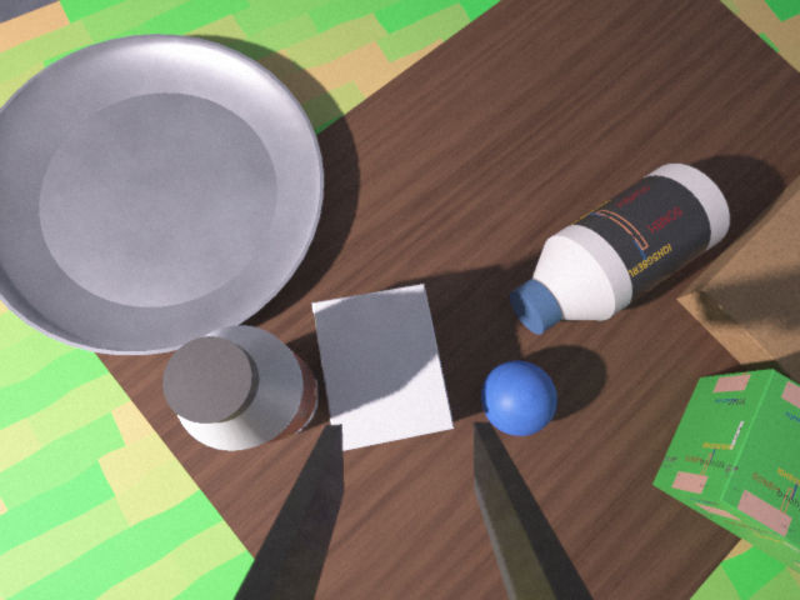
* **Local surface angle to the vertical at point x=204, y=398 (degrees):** 90 degrees
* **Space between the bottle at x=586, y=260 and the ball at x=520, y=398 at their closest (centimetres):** 2 cm
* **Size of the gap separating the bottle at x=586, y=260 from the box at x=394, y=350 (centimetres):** 5 cm
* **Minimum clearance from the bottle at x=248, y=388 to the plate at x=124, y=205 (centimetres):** 2 cm
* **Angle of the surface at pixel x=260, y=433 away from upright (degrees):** 25 degrees
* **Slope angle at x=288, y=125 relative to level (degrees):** 29 degrees
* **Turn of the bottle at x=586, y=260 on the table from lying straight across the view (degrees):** 33 degrees
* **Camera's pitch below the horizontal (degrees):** 77 degrees
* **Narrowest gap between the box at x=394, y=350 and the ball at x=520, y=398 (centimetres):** 2 cm
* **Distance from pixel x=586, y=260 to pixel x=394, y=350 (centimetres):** 12 cm
